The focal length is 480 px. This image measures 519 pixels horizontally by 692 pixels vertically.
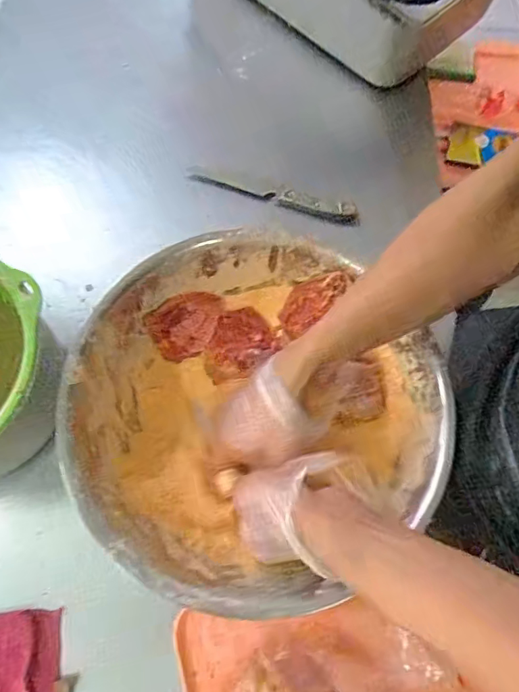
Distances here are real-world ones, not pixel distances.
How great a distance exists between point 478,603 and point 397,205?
853mm

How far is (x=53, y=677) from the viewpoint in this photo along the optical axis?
18.50 inches

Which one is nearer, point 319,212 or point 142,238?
point 319,212

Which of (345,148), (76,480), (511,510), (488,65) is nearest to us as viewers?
(511,510)

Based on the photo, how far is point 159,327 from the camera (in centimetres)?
53.6

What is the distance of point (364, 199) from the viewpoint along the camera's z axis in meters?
0.98

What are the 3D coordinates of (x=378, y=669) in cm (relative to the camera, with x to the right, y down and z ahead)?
(9.5, 25.9, 38.6)

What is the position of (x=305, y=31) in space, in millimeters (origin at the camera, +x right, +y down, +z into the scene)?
(82, -561, 859)

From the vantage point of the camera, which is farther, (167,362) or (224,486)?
(167,362)

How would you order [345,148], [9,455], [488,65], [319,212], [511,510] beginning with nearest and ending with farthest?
[511,510]
[9,455]
[319,212]
[345,148]
[488,65]

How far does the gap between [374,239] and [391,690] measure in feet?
2.75

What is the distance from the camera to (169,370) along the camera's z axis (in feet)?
1.88

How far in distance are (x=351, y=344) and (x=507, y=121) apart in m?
1.16

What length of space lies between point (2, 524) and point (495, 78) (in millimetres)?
1483

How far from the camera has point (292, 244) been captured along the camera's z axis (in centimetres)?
50.4

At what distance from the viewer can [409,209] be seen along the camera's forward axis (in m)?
1.01

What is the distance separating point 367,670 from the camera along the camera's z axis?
1.276 feet

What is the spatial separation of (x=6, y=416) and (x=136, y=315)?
0.16 meters

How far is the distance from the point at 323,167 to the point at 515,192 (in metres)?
0.62

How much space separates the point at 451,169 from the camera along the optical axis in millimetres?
1189

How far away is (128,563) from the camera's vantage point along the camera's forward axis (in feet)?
1.26

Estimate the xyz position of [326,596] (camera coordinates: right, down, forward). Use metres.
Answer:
(0.054, 0.202, 0.389)
